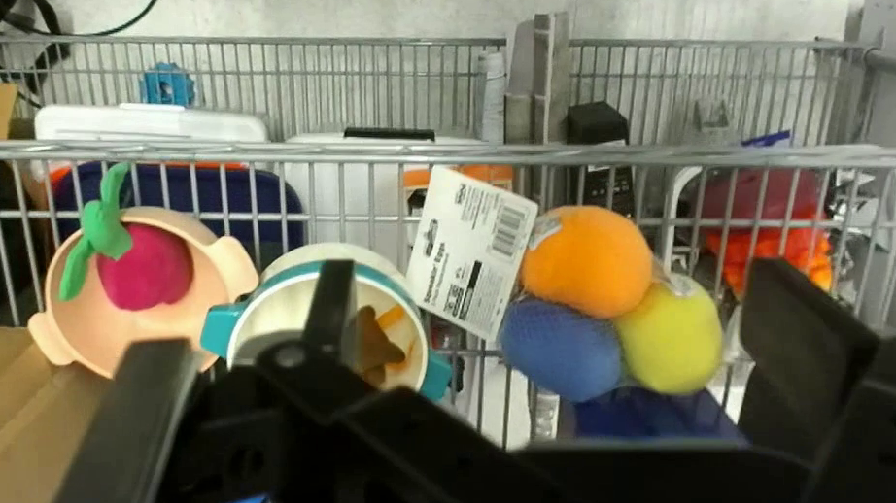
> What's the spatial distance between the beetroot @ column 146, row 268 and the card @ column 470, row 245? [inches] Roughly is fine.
8
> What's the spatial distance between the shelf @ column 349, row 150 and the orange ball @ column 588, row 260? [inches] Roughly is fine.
7
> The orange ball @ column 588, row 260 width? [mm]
81
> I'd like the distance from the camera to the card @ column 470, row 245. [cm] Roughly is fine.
47
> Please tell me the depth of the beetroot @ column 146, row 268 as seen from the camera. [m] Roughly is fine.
0.44
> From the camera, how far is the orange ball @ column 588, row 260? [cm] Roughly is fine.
43
